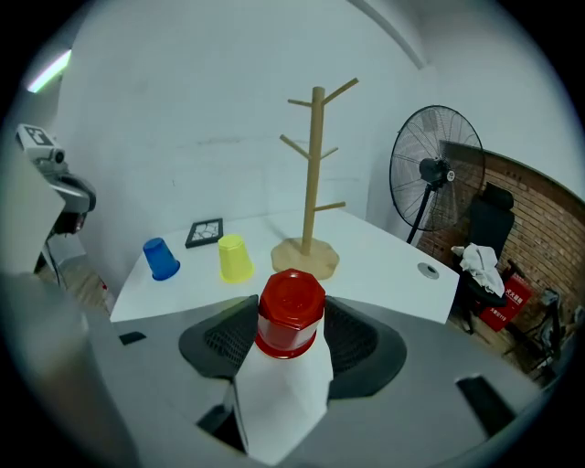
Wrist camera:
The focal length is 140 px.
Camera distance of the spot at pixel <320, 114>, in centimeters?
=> 18.8
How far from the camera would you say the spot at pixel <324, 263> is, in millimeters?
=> 295
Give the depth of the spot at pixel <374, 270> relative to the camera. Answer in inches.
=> 11.5
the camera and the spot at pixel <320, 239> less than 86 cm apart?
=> Yes
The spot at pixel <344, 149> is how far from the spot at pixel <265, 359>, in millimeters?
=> 789
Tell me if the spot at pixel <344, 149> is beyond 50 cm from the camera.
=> Yes
